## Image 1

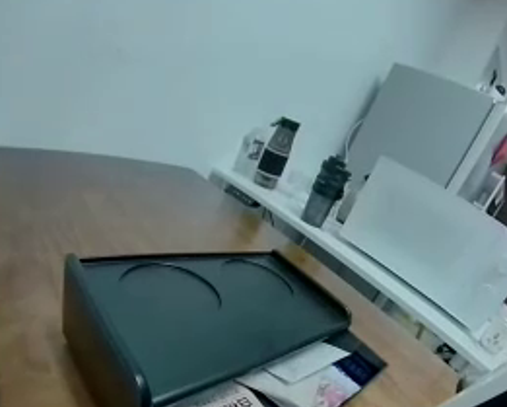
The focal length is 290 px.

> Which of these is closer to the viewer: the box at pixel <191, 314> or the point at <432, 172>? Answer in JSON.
{"result": "box at pixel <191, 314>"}
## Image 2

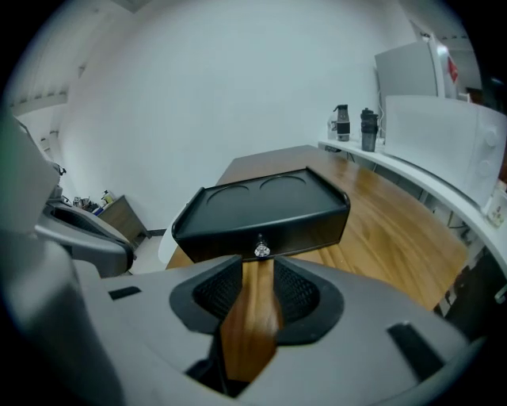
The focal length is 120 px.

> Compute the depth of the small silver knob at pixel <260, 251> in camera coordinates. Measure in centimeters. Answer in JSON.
{"result_cm": 14.3}
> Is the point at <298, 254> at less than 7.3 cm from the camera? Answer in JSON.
{"result": false}
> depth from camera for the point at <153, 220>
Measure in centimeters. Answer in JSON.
{"result_cm": 126.8}
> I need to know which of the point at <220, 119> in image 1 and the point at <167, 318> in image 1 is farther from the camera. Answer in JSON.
{"result": "point at <220, 119> in image 1"}
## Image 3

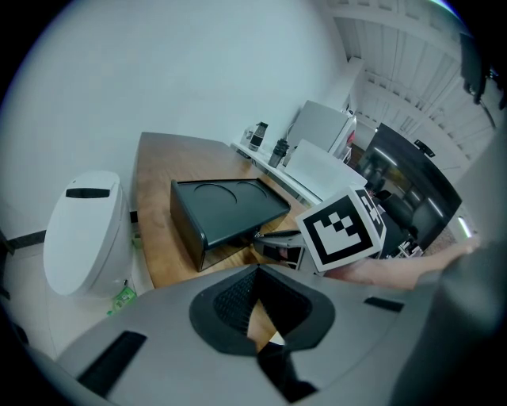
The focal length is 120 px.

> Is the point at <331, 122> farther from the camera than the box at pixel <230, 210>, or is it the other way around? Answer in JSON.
{"result": "point at <331, 122>"}
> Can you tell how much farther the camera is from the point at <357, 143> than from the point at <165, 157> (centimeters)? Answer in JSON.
{"result_cm": 272.8}
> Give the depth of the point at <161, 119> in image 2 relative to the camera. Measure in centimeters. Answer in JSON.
{"result_cm": 69.9}
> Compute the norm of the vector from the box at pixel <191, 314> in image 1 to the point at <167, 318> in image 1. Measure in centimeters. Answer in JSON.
{"result_cm": 2.0}
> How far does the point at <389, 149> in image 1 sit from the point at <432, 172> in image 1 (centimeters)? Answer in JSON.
{"result_cm": 21.2}
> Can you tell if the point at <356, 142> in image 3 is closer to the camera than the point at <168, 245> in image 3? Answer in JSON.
{"result": false}
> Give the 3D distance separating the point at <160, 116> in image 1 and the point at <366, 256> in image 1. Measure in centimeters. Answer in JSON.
{"result_cm": 71.3}
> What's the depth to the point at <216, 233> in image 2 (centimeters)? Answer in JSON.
{"result_cm": 14.3}
